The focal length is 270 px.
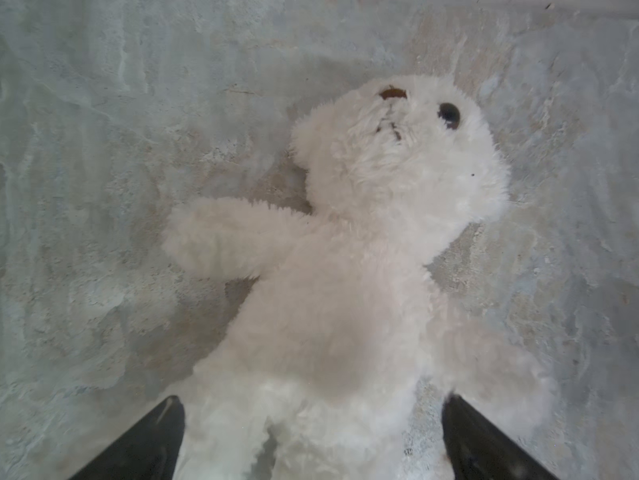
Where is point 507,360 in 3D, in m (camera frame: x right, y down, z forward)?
(0.090, 0.055, 0.129)

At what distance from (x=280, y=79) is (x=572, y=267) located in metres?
0.32

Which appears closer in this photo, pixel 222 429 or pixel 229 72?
pixel 222 429

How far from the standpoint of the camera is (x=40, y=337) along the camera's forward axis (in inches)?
6.66

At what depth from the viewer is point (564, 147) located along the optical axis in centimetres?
29.3

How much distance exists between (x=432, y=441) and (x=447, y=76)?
31.1 cm

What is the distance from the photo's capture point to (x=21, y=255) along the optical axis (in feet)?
0.58

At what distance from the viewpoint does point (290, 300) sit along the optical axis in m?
0.14

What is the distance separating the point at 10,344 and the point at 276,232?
0.622ft

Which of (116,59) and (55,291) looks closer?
(55,291)

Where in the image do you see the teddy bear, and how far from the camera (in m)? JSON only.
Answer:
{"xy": [336, 291], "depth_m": 0.137}

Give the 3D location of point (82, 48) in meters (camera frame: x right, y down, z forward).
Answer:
(-0.186, -0.140, 0.212)

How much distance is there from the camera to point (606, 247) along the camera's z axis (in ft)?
0.92

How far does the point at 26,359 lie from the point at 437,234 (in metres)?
0.27

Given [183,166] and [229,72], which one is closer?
[183,166]

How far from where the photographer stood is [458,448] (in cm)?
8.0

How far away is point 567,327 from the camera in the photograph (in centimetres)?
25.3

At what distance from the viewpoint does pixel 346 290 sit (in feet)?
0.45
